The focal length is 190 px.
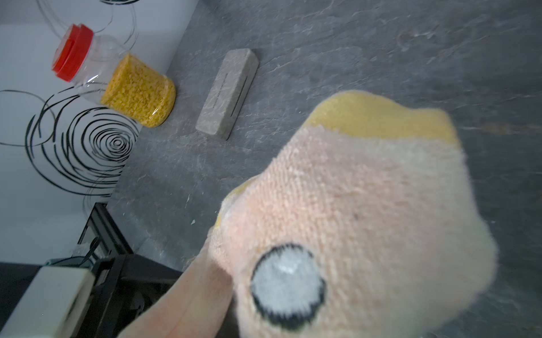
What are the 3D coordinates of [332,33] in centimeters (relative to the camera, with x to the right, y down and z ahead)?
(9.5, -19.6, 29.8)

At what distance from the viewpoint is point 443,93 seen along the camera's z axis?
8.13 inches

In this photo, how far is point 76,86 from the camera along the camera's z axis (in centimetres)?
37.7

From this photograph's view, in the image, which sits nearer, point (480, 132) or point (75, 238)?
point (480, 132)

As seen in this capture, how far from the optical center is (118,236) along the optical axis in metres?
0.463

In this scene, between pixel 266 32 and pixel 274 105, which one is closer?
pixel 274 105

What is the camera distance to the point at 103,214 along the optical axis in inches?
20.96

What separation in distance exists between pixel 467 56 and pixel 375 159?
25.0cm

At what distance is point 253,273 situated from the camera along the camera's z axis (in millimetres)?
61

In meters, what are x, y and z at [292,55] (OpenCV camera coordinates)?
(0.037, -0.183, 0.329)

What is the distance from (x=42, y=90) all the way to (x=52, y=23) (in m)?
0.145

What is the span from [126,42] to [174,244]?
549 millimetres

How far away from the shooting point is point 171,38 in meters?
0.608

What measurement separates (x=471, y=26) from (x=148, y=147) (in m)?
0.622

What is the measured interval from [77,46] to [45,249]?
1.749ft

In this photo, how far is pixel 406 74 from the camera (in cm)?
23.0

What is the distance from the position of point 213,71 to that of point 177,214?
1.003 ft

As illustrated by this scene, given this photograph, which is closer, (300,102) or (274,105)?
(300,102)

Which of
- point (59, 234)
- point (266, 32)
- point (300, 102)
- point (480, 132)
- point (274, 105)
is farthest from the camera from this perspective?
point (59, 234)

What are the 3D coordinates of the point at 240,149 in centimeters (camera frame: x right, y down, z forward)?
(-5.4, -3.2, 33.3)

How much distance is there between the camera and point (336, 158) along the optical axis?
2.42 inches

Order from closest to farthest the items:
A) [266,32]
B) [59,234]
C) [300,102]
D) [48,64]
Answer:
[300,102], [266,32], [48,64], [59,234]

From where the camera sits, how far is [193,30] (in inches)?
21.52
